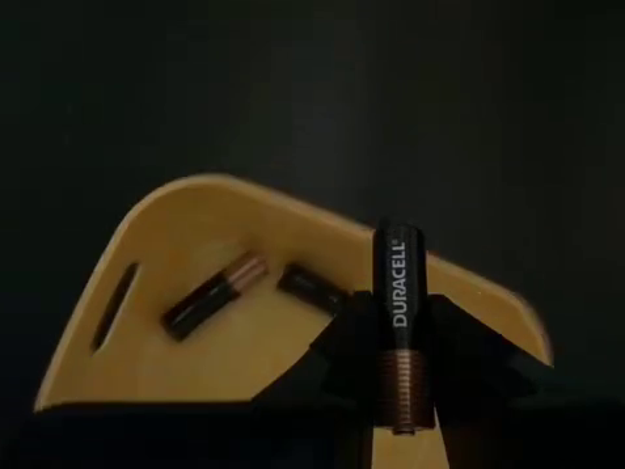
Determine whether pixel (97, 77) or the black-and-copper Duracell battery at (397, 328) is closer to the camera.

The black-and-copper Duracell battery at (397, 328)

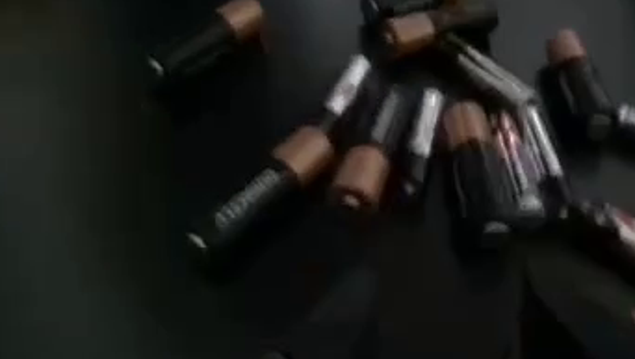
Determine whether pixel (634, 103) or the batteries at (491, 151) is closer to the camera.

The batteries at (491, 151)

